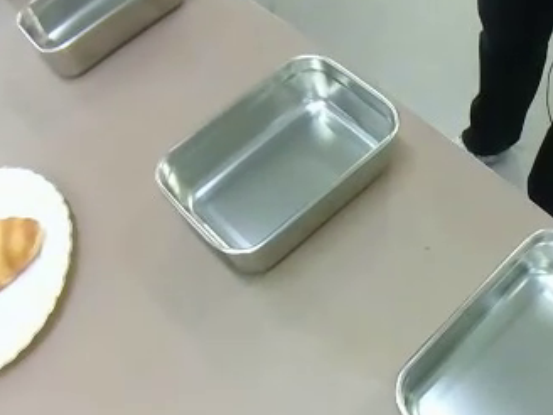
i need the depth for point (x=196, y=85)
Give it in centimeters. -> 61.6 cm
How far from the camera would you say point (x=24, y=292) is, in centimeters? -> 51.6 cm
Guess how far point (x=295, y=105) is from the lens. Give it in centimeters. -> 56.0 cm
Give the depth of point (x=246, y=41) relative to the camera. Give it in centimeters. -> 63.6 cm
Answer this for the image: point (x=71, y=414) closer to the camera than point (x=142, y=39)? -> yep
